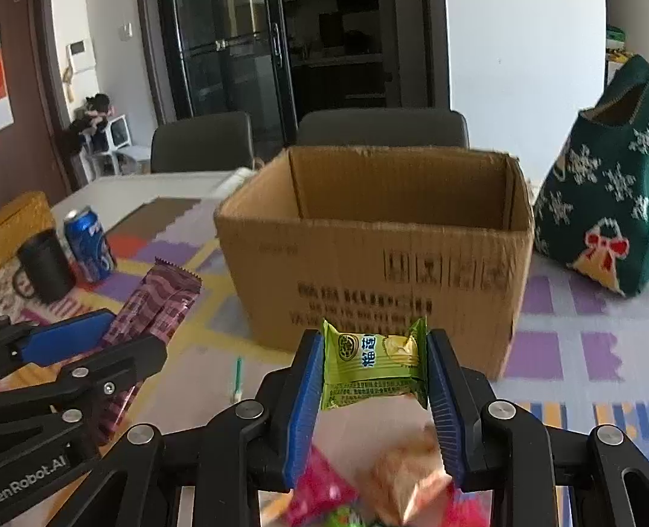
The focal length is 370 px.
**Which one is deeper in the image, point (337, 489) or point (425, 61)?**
point (425, 61)

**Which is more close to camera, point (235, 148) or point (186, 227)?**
point (186, 227)

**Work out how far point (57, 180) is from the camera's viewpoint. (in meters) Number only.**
1.95

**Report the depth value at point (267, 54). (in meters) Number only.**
1.55

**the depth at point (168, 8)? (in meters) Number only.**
1.54

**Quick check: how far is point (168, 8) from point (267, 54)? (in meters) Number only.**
0.72

